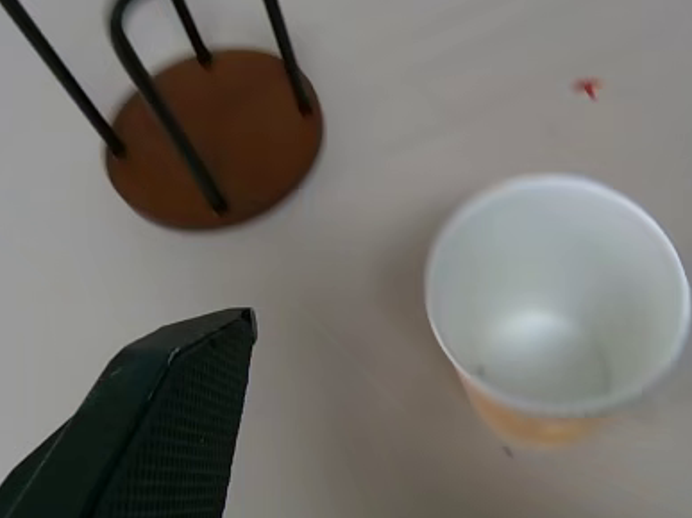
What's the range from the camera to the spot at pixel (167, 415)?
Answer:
I'd estimate 74 mm.
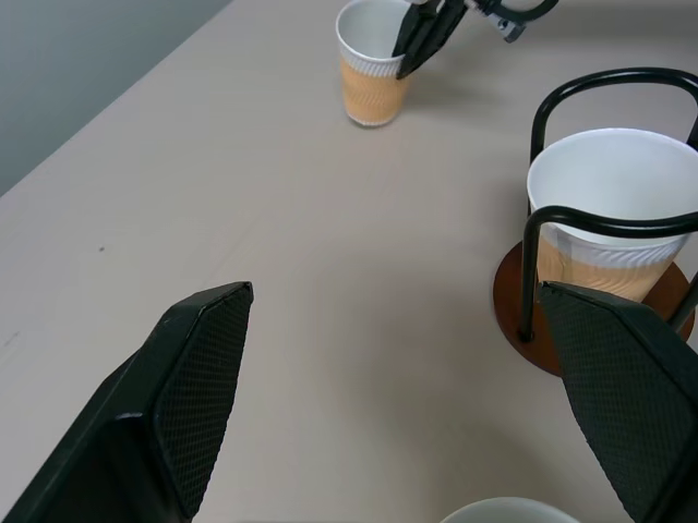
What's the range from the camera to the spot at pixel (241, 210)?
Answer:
I'd estimate 407 mm.
